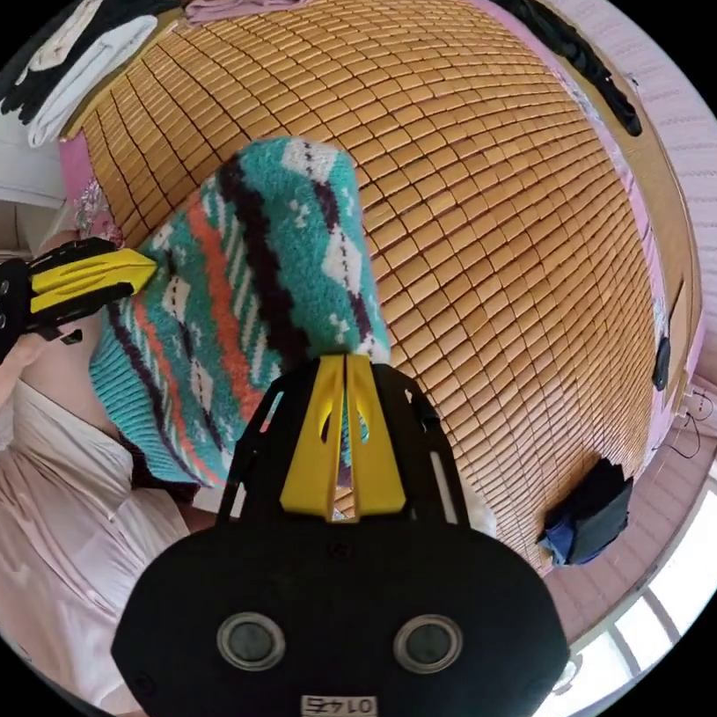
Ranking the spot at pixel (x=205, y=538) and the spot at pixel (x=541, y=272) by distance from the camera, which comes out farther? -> spot at pixel (x=541, y=272)
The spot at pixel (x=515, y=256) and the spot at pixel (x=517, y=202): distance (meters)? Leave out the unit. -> 0.076
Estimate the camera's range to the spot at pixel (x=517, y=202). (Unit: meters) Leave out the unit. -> 0.251
